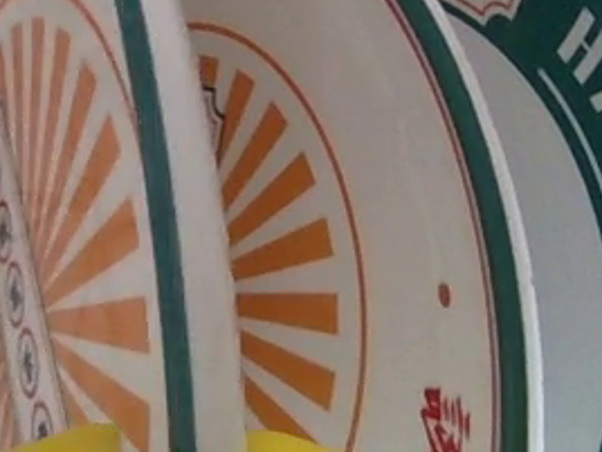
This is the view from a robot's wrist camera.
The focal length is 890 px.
1. How far into the scene is the point at (261, 340), counting from the camera?
A: 157 mm
B: 110 mm
A
2. Checking: how far is the point at (461, 23) from my camera right now?
A: 36 mm
B: 76 mm
C: 163 mm
C
3. how about the point at (32, 23), is it farther than 70 mm from the camera
A: Yes
B: No
A
4. I need to know which of the point at (160, 102) and the point at (403, 66) is farther from the camera.
A: the point at (160, 102)
B: the point at (403, 66)
B
